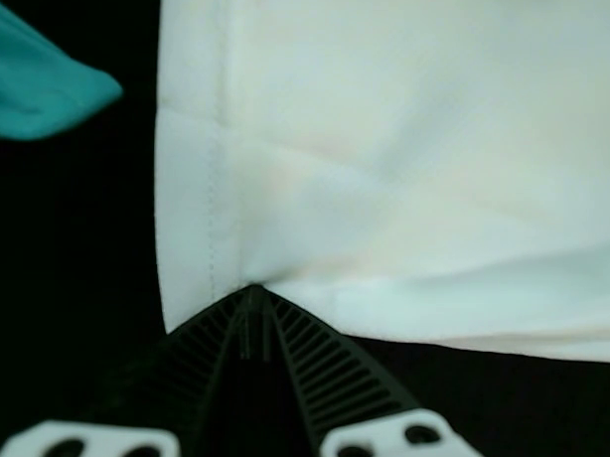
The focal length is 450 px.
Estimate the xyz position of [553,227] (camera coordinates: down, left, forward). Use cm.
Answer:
(0.0, -8.5, 15.3)

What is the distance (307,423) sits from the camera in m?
0.090

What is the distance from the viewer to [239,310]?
127 millimetres

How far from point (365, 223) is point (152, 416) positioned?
88 mm

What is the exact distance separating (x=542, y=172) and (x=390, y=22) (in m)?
0.072

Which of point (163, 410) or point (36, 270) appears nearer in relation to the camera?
point (163, 410)

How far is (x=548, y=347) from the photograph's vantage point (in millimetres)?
156

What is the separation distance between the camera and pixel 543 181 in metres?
0.153

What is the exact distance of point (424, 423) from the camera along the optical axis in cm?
8.5

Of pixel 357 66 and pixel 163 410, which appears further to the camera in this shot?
pixel 357 66

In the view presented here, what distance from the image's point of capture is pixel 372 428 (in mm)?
84

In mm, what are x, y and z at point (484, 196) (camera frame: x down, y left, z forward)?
(-11, -61, 153)

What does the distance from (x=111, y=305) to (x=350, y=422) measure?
88 mm

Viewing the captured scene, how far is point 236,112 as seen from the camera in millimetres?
146

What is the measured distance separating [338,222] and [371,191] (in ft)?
0.049

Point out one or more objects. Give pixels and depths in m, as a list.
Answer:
- white shirt [408, 163]: 0.150 m

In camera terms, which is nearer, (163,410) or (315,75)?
(163,410)

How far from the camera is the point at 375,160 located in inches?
5.87
